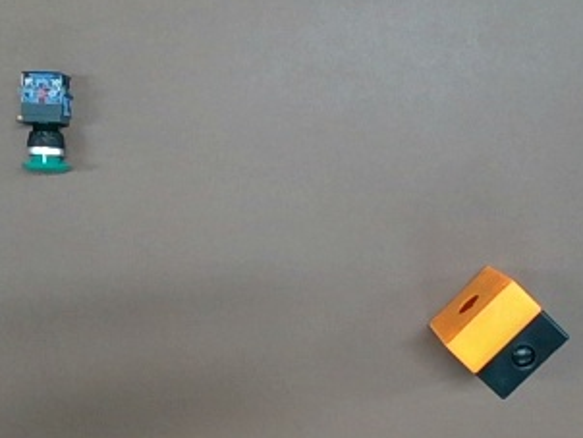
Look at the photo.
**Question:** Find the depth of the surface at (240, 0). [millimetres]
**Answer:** 622

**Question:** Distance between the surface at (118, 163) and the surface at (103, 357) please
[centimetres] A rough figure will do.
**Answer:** 17

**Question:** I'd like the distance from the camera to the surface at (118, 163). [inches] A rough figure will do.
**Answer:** 25

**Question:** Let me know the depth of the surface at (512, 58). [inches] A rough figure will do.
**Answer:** 25

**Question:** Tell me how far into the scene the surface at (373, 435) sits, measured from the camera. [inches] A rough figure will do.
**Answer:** 26

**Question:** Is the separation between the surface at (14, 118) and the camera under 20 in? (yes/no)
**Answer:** no

